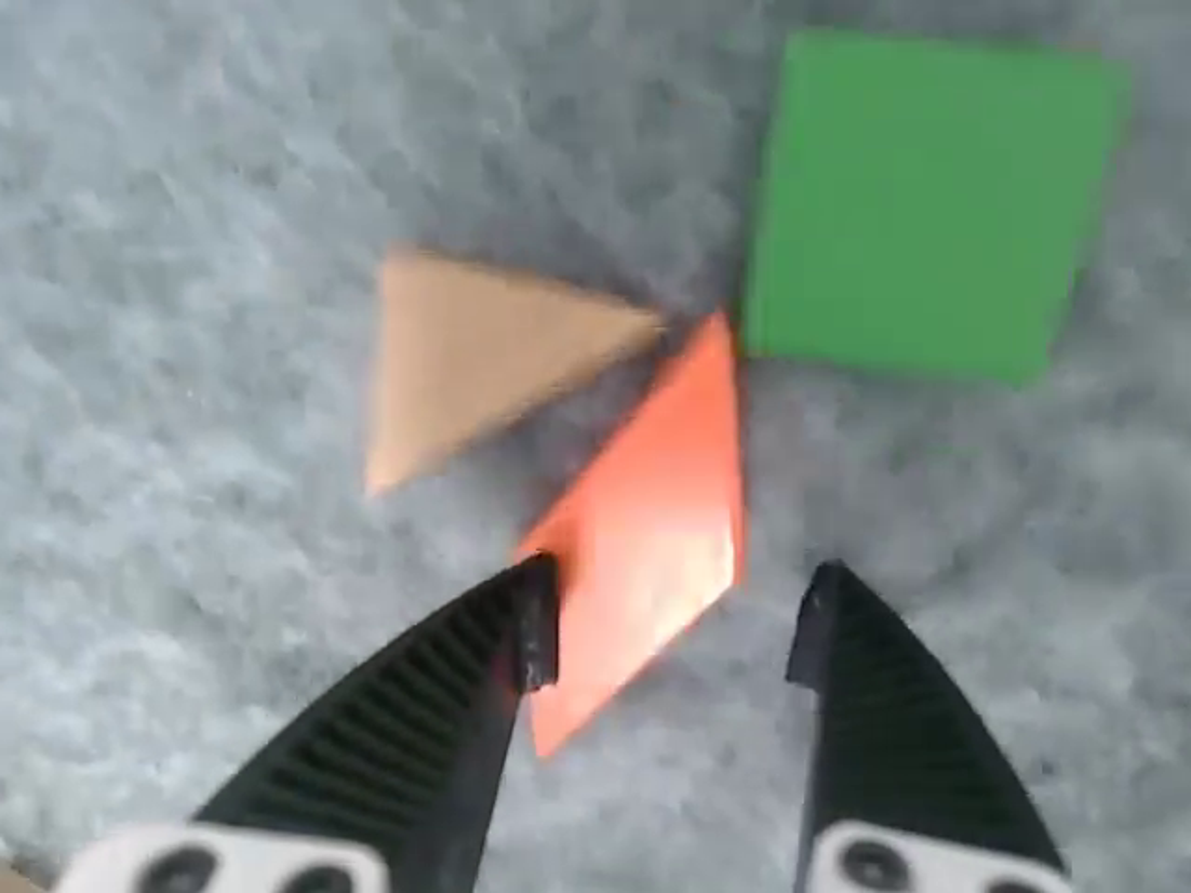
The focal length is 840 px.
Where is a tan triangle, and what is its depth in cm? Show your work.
Location: (477, 356)
Edges: (430, 254), (522, 414)
Span in the image = sqrt((522 - 430)^2 + (414 - 254)^2) = 185 px
Real span ≈ 2.5 cm
Depth = focal length * real span / span in the image = 840 * 2.5 / 185 = 11.4 cm
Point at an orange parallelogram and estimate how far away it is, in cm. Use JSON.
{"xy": [642, 529], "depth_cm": 11.0}
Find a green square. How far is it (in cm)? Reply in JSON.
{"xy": [922, 205], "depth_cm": 10.1}
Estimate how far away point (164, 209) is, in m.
0.116
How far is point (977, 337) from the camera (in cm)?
10.6
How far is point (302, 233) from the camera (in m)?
0.115
